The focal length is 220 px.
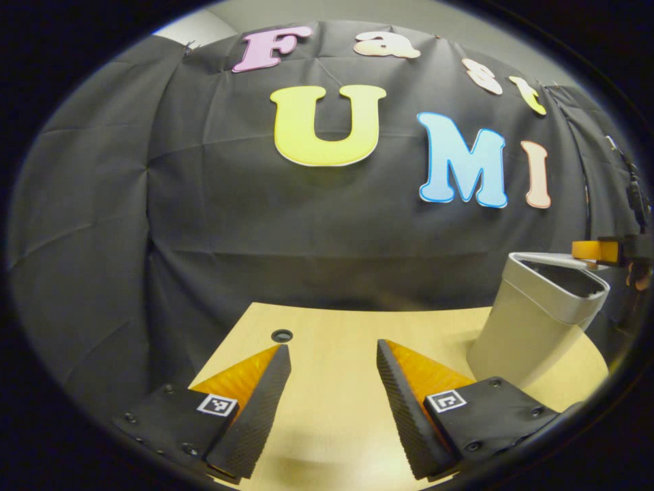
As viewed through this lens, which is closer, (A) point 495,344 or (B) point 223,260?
(A) point 495,344

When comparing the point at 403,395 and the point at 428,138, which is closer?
the point at 403,395

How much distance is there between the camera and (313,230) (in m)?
0.629

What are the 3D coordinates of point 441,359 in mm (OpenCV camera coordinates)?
(283, 313, 411)

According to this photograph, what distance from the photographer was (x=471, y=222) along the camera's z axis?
60.3 centimetres

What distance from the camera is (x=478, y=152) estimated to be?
537 mm

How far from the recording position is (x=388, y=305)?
68.5cm

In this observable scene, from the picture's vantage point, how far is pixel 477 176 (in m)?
0.560

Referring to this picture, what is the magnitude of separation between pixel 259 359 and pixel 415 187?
0.626 metres

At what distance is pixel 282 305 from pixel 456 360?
1.811 ft

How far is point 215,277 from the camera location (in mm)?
685

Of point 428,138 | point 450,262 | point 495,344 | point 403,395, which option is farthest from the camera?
point 450,262

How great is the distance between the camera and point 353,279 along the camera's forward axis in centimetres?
66.4

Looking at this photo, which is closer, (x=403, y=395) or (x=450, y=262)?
(x=403, y=395)

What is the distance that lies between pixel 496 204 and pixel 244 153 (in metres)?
0.859

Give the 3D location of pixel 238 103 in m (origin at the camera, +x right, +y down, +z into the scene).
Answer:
(-0.290, -0.537, 0.534)

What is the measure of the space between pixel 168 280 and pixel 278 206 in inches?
22.68

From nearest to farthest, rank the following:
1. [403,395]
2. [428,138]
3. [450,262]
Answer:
[403,395], [428,138], [450,262]

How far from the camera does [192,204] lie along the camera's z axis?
621mm

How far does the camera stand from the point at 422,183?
582mm

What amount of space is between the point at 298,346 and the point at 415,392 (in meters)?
0.484

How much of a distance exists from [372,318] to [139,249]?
887mm

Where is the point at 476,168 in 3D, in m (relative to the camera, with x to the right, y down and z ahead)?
(0.492, -0.295, 0.552)
